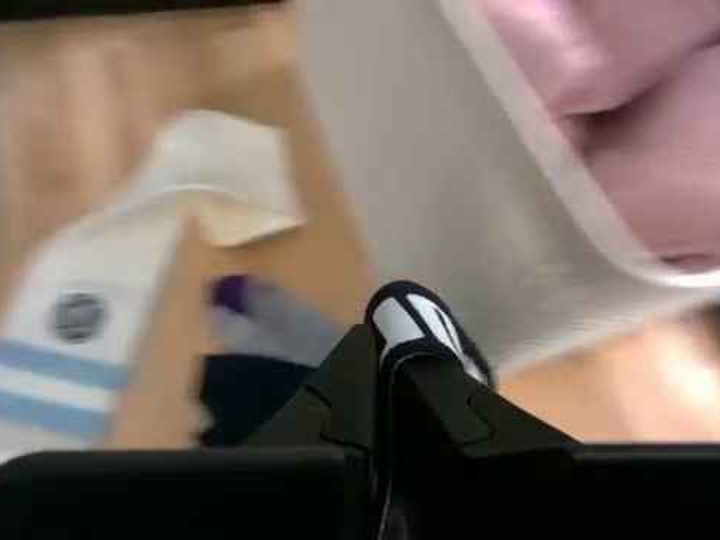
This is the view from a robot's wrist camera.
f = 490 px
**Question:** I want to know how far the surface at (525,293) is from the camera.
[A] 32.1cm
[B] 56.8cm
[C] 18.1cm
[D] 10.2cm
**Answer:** C

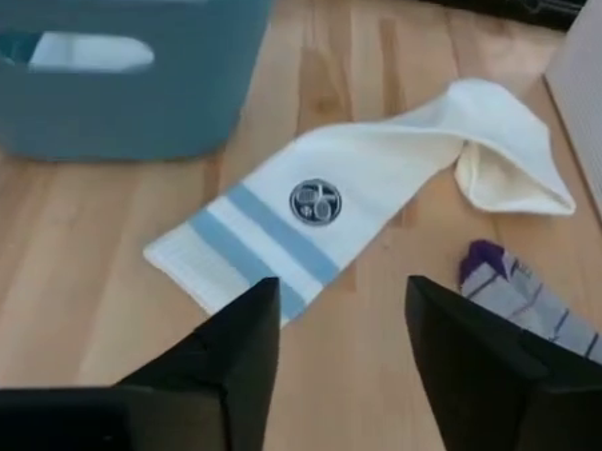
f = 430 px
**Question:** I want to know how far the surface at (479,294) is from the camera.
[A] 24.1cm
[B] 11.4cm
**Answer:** A

